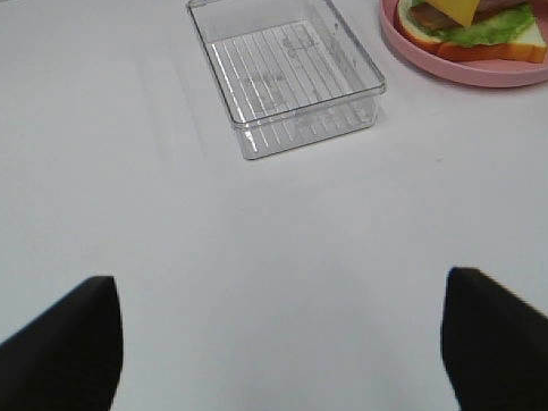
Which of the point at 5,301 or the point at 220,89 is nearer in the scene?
the point at 5,301

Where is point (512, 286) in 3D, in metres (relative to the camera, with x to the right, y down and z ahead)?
(0.164, 0.055, 0.393)

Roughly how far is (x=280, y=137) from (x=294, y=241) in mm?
96

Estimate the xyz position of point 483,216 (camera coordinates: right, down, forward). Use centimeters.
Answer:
(16.0, 0.8, 42.9)

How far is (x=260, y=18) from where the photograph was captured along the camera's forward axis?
576 mm

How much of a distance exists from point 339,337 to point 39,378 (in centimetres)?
31.0

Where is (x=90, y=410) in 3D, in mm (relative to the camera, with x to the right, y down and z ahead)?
(-33, 37, 106)

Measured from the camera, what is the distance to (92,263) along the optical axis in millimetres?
425

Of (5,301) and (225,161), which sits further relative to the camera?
(225,161)

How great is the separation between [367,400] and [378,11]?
41.2 cm

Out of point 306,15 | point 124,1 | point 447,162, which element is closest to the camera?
point 447,162

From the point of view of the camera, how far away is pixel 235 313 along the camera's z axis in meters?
0.393

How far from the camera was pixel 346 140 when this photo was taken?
0.485m

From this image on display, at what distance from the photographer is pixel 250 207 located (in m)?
0.448

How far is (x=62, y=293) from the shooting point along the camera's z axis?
41.1cm

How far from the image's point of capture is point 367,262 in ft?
1.349

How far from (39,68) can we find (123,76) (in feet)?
0.298

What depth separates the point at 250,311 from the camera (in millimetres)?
394

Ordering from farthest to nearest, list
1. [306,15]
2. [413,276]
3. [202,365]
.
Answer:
[306,15]
[413,276]
[202,365]

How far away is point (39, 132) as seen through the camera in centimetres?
51.2

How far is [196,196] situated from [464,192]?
0.214m

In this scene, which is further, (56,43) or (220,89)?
(56,43)

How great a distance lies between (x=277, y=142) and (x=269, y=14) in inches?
7.08
